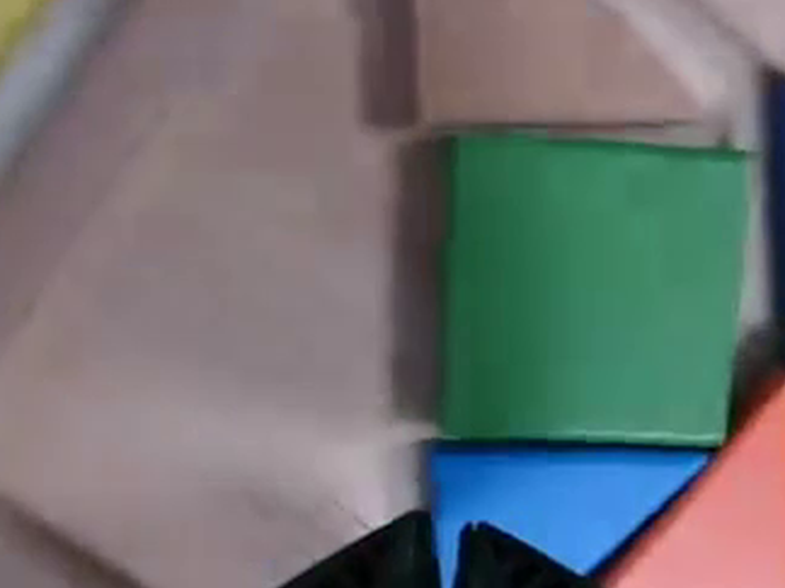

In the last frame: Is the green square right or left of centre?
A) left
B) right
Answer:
B)
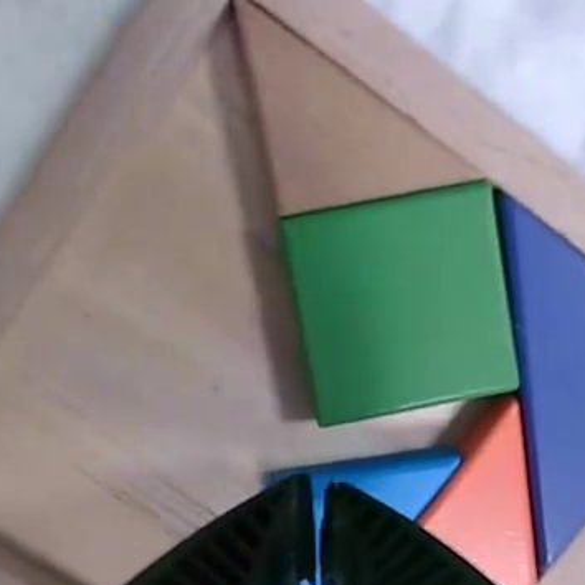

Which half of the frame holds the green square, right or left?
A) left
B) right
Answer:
B)
